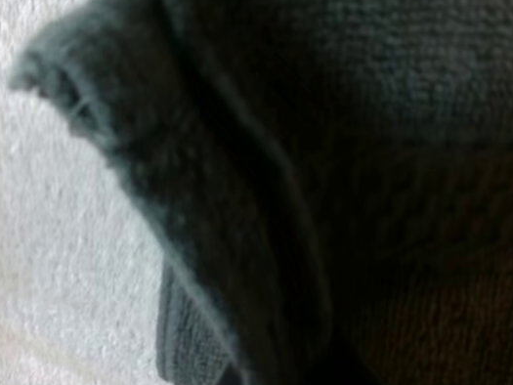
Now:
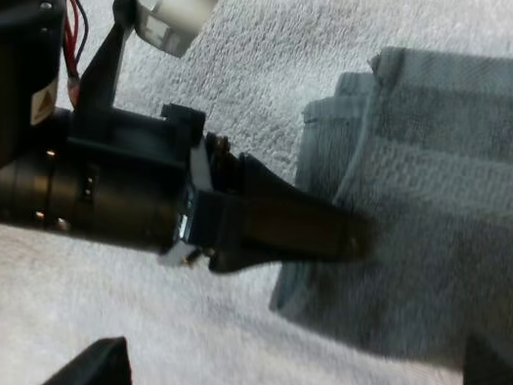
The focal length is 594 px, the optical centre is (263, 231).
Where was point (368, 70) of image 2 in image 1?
out of view
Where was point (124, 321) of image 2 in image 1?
[21, 370]
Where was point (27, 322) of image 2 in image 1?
out of view
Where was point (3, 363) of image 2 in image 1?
out of view
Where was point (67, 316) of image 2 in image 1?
out of view
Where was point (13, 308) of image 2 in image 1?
out of view
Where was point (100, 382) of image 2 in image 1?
on the gripper
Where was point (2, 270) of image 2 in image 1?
out of view
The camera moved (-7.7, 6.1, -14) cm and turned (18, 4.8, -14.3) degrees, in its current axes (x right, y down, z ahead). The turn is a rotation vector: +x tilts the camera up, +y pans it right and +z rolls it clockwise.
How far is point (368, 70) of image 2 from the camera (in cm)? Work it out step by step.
Match in image 1: out of view, so can't triangulate
Depth ≈ 34.1 cm
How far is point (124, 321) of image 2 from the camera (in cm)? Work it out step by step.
Match in image 1: (21, 370)
Lens distortion: small
With the camera's turn undone = (21, 370) rotated by (-18, -4.8, 14.3) degrees = (-130, 513)
Shift in x = -130 − 124 = -254 px
Pixels from centre = -130 − 263 = -393 px
Depth = (focal length × move right − pixels from centre × move ahead) ÷ shift = (594 × (-7.7) − (-393) × (-14)) ÷ (-254) = (-4573.8 − 5502) ÷ (-254) = -10075.8 ÷ (-254) = 39.7 cm
